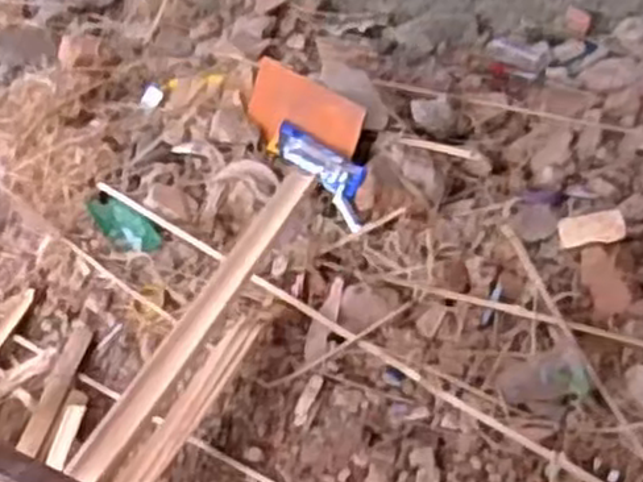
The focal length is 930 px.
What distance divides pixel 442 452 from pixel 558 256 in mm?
312

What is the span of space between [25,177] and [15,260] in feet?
0.428

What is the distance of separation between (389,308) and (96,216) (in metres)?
0.400

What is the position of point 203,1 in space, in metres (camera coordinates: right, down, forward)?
(-0.196, -0.397, 1.583)

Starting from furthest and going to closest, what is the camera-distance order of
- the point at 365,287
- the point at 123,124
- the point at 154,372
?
the point at 123,124 > the point at 365,287 > the point at 154,372

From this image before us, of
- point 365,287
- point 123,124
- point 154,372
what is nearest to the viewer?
point 154,372

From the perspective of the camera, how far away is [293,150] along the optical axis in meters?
1.259

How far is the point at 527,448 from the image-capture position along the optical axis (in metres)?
0.992

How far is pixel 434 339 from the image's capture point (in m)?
1.096

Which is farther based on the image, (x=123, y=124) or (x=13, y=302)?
(x=123, y=124)

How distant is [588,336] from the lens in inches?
41.96

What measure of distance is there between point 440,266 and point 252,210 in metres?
0.257

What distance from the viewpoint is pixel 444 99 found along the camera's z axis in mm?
1339

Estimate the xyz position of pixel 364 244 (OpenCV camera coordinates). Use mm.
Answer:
(54, 5, 1165)

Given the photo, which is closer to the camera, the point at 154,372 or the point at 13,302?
the point at 154,372

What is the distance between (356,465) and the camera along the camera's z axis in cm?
98.7

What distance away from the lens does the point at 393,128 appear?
4.183ft

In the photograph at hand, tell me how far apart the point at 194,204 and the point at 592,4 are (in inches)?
28.82

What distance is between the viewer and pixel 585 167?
1.301 m

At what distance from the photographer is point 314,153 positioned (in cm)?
124.0

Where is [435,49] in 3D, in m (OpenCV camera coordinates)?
(0.183, -0.305, 1.507)

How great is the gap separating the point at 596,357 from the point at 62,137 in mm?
765
